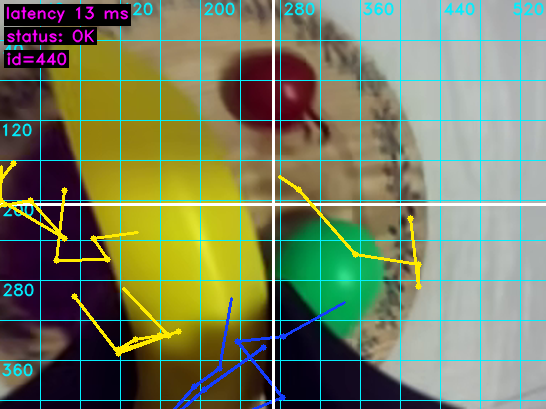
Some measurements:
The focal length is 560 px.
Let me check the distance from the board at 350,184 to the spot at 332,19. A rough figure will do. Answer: Around 118 millimetres
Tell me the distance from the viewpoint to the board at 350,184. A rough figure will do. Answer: Around 386 millimetres
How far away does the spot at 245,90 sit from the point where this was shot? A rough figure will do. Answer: Around 330 millimetres
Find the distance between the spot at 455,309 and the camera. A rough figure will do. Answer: Around 435 millimetres
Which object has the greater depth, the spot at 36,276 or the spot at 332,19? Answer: The spot at 332,19
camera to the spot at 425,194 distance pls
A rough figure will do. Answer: Around 403 millimetres
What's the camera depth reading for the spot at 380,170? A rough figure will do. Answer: Around 391 millimetres
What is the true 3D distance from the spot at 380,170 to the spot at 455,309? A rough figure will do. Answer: Around 139 millimetres
